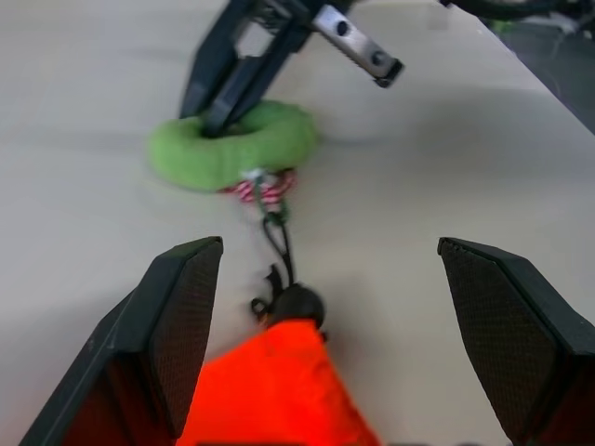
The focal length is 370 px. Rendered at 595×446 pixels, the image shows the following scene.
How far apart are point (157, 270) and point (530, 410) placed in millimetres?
75

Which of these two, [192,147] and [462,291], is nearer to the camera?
[462,291]

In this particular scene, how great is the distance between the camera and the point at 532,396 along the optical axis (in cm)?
6.5

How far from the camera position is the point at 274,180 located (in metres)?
0.16

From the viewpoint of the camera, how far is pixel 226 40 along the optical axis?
0.17 metres

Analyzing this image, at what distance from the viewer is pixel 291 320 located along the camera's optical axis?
0.11 m

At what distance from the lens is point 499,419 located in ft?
0.24

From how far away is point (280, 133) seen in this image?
168 mm

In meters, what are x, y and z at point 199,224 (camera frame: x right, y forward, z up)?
(-0.042, 0.159, 0.000)

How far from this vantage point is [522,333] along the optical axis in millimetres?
67

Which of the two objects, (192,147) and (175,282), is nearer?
(175,282)

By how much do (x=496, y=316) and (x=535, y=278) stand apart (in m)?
0.01

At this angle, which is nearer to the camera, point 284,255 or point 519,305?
point 519,305

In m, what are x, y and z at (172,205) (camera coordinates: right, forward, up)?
(-0.055, 0.164, 0.008)

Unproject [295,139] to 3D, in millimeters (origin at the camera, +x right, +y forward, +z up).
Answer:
(-1, 170, 39)

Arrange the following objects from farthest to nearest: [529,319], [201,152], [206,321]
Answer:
[201,152] > [206,321] > [529,319]

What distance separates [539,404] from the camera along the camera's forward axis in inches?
2.49

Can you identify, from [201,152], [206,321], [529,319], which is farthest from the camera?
[201,152]

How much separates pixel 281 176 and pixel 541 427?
0.428ft

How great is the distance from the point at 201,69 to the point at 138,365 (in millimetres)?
149

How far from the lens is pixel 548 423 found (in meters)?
0.06
